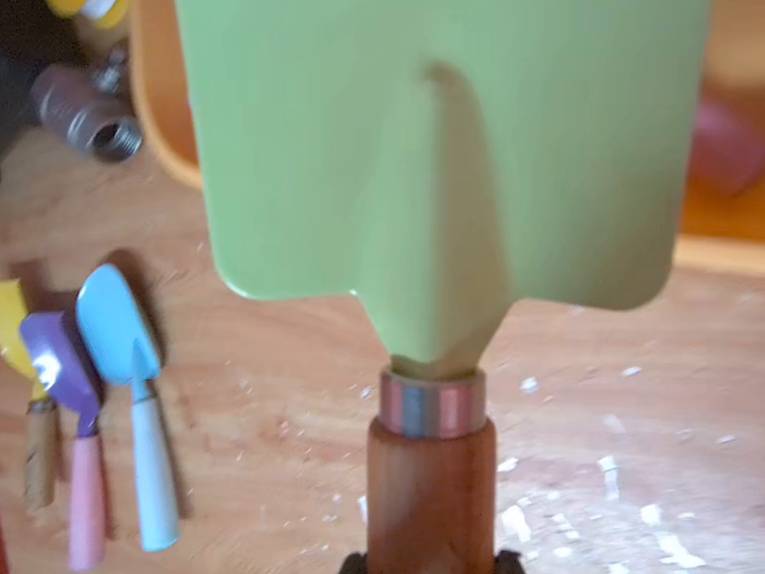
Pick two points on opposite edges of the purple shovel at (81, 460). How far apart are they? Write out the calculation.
Physical size ≈ 20.3 cm
Edges: (50, 312), (102, 559)
Apparent size = sqrt((102 - 50)^2 + (559 - 312)^2) = 252 px
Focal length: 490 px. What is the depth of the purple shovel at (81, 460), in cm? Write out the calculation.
Distance = focal length * physical size / apparent size = 490 * 20.3 / 252 = 39.5 cm
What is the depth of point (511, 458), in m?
0.267
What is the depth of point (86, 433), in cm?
42.0
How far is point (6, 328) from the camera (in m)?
0.440
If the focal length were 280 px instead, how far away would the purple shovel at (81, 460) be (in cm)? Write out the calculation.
Distance = focal length * physical size / apparent size = 280 * 20.3 / 252 = 22.6 cm
